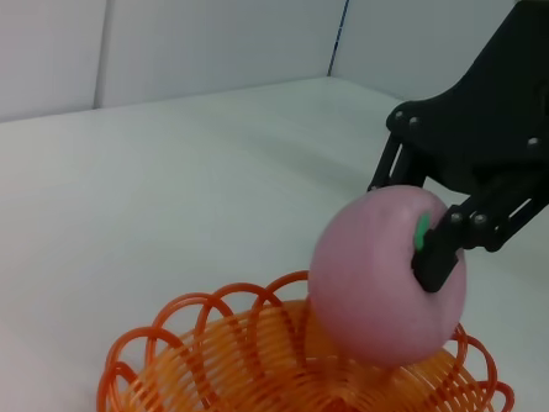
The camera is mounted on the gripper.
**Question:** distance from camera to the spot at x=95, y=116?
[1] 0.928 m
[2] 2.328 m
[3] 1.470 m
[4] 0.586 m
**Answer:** [4] 0.586 m

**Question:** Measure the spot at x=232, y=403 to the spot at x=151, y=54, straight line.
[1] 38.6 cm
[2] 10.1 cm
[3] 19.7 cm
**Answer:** [1] 38.6 cm

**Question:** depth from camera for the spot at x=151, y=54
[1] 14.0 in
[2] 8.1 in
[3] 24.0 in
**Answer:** [3] 24.0 in

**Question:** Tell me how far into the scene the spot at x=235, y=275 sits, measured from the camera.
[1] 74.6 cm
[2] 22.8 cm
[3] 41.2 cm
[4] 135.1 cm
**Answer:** [3] 41.2 cm

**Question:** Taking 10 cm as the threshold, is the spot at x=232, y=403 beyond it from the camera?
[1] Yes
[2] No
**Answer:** [1] Yes

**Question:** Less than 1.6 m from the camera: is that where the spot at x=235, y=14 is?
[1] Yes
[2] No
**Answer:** [1] Yes

